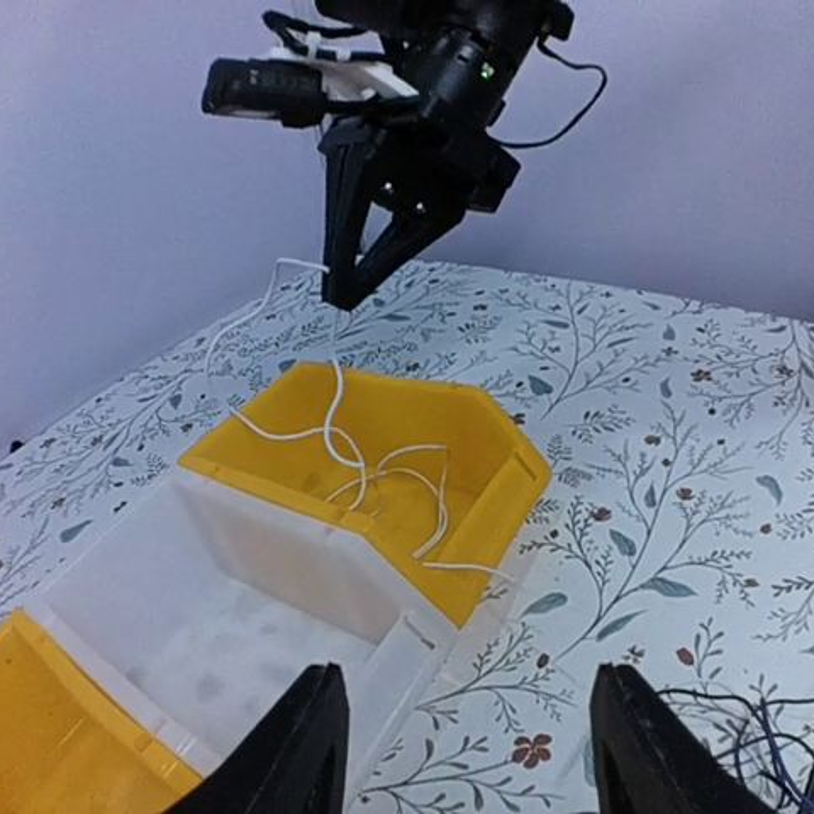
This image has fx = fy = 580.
Input: If a marble started at the translucent white plastic bin located at (214, 592) and rolled straight toward the left edge of the photo, would it cross the photo's centre line?
Output: No.
Input: Which side of the frame, right or left, is free of the yellow plastic bin located at (26, 736)?
Output: Right.
